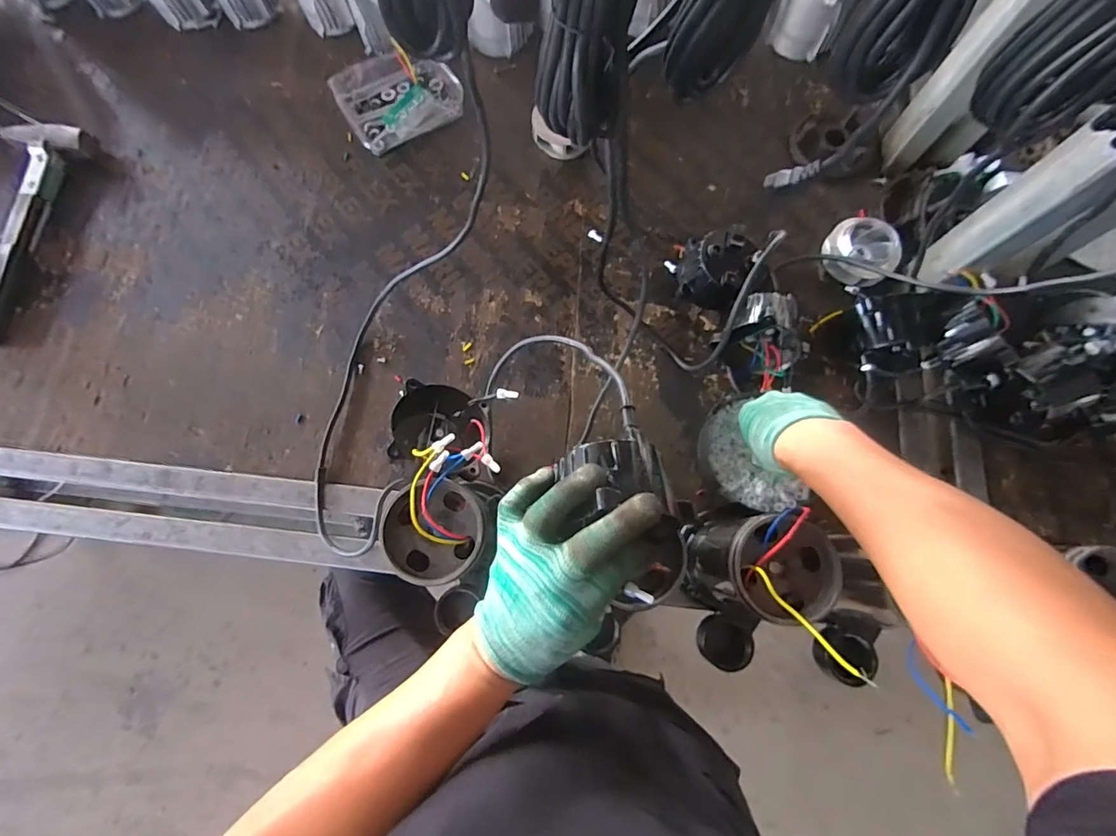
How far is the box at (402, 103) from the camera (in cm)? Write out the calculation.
Edges: (346, 121), (453, 71)
Real span: about 18.6 cm
Apparent span = sqrt((453 - 346)^2 + (121 - 71)^2) = 118 px
Focal length: about 480 px
Depth = focal length * real span / apparent span = 480 * 18.6 / 118 = 75.7 cm
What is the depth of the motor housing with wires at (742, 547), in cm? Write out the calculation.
Edges: (685, 576), (843, 575)
Real span: about 16.3 cm
Apparent span = sqrt((843 - 685)^2 + (576 - 575)^2) = 158 px
Depth = focal length * real span / apparent span = 480 * 16.3 / 158 = 49.5 cm
